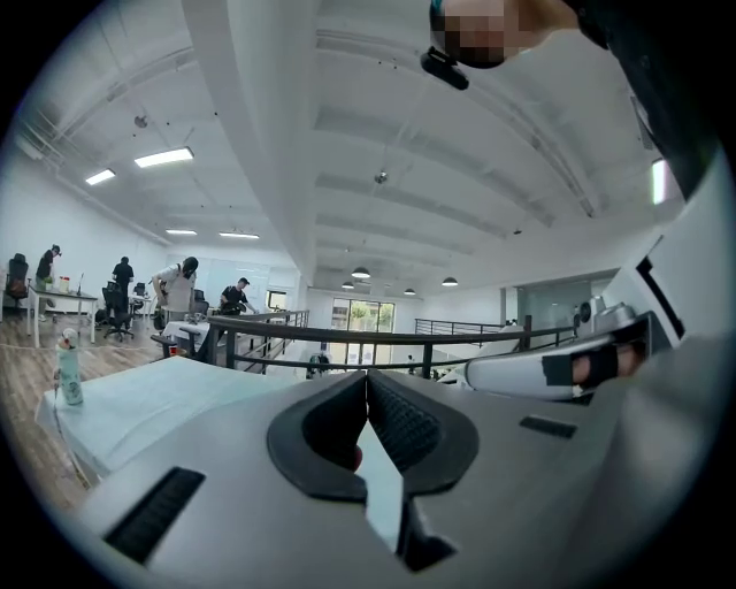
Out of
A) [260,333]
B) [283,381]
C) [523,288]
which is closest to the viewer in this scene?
[283,381]

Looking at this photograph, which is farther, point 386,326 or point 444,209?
point 386,326

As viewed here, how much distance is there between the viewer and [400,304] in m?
7.072

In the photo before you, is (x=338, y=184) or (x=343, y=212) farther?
(x=343, y=212)

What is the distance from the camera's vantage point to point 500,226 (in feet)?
13.382

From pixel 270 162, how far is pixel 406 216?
382.4 cm

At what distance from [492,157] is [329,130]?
2588 millimetres

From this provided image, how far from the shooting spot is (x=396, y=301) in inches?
276.81

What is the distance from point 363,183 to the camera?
129.85 inches

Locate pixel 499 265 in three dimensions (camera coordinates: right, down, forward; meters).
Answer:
(4.466, -0.840, 4.996)

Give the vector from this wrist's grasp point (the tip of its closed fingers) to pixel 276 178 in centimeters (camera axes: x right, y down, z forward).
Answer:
(-86.2, -110.5, 125.5)

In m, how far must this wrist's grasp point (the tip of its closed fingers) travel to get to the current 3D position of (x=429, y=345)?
1.318

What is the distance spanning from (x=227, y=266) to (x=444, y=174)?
6121 mm

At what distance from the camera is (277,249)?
507.4cm

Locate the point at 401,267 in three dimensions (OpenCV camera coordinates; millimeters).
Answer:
(1483, -968, 7280)

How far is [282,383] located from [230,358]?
19.64 inches

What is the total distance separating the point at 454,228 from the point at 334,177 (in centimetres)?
357.2

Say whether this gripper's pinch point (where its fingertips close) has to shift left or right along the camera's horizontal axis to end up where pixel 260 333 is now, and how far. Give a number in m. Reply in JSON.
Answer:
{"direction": "left", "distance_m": 0.721}

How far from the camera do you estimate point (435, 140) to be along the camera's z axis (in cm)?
205.0

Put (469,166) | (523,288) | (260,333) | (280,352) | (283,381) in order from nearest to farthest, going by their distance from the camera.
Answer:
(283,381), (260,333), (469,166), (280,352), (523,288)

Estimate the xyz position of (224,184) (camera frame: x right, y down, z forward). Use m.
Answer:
(-3.206, -2.380, 2.891)

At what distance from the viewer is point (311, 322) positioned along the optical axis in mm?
6350

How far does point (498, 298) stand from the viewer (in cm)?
503.6

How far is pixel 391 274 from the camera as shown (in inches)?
284.44

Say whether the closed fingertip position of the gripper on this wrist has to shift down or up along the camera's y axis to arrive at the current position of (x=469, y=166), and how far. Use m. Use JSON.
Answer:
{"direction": "up", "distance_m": 2.223}

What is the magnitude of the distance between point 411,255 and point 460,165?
13.874ft

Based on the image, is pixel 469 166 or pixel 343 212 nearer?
pixel 469 166
